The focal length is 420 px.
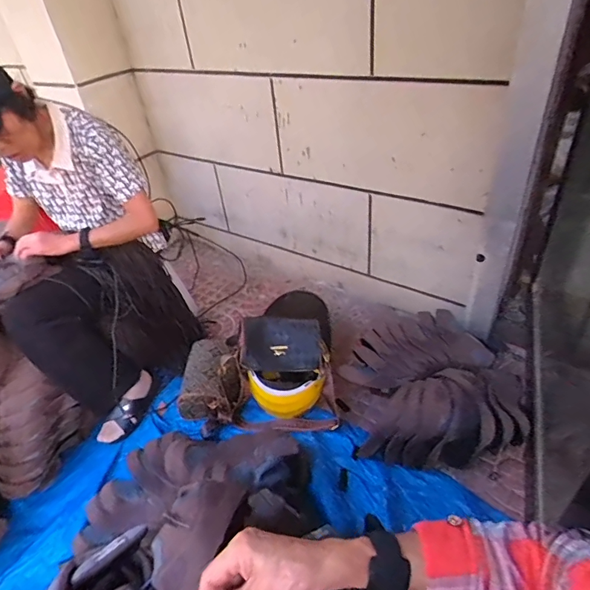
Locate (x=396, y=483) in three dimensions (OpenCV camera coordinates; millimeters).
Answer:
(243, 452, 1003)

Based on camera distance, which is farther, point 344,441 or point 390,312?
point 390,312

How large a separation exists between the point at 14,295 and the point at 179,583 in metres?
0.824

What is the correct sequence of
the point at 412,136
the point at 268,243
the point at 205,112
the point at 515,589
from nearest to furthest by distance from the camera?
the point at 515,589 < the point at 412,136 < the point at 205,112 < the point at 268,243

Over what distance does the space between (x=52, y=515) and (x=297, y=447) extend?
0.641 metres

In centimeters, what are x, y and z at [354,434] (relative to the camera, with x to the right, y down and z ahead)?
(16.1, 37.8, 112.9)

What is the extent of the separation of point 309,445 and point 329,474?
8.7 centimetres

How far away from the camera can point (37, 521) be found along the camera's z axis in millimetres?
1028

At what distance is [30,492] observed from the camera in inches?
42.43

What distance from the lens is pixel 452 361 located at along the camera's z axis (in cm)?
114.8

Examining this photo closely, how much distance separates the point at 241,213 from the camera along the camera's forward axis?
5.581ft

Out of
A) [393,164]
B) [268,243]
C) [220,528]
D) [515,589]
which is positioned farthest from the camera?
[268,243]

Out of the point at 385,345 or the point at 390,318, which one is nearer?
the point at 385,345

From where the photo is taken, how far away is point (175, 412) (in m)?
1.236

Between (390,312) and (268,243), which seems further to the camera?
(268,243)

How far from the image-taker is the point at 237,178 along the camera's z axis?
1.590m

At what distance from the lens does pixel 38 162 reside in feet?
3.636

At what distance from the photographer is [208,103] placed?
4.785 ft

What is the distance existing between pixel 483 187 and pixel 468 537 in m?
0.934

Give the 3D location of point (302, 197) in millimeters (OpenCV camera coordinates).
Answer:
(26, -340, 1463)

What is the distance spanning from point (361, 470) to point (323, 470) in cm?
9.6

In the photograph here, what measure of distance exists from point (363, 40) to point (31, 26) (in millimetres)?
1160

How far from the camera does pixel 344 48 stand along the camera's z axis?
106.7 cm
